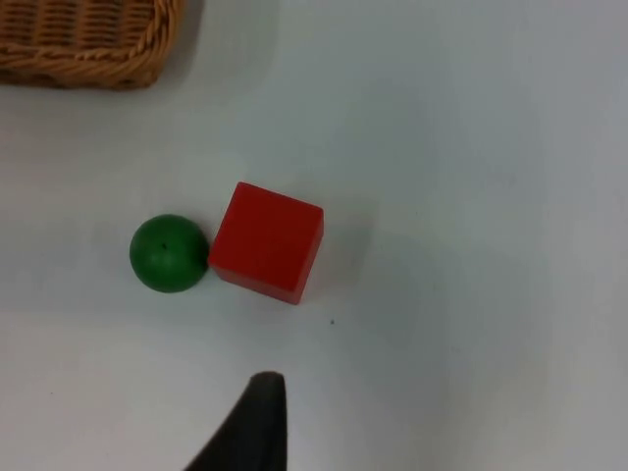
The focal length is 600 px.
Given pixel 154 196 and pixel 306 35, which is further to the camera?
pixel 306 35

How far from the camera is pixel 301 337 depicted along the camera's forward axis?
1.160 feet

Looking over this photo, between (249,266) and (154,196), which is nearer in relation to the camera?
(249,266)

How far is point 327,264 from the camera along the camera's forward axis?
36.5 centimetres

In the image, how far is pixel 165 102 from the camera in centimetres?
39.3

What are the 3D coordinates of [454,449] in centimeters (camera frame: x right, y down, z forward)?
(7.9, 11.1, 33.8)

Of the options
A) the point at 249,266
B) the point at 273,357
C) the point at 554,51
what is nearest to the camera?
the point at 249,266

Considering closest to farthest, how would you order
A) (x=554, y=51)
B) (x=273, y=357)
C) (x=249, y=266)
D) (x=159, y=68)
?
(x=249, y=266), (x=273, y=357), (x=159, y=68), (x=554, y=51)

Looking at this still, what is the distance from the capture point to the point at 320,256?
1.202 feet

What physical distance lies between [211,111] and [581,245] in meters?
0.247

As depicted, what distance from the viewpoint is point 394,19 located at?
1.342ft

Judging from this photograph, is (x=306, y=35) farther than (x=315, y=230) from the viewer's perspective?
Yes

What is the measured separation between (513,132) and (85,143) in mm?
274

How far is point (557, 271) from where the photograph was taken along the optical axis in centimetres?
36.4

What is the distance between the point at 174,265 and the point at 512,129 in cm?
23.0

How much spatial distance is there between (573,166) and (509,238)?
6.5 centimetres

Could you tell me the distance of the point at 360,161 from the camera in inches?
15.06

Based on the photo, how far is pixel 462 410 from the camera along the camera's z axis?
1.126ft

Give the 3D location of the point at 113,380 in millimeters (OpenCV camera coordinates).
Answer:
(-115, 74, 347)

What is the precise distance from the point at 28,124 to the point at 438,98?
0.266m

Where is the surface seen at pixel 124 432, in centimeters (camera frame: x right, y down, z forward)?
(-10.6, 10.1, 34.0)

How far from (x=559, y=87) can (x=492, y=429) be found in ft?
0.734

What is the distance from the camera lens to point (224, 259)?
0.315m
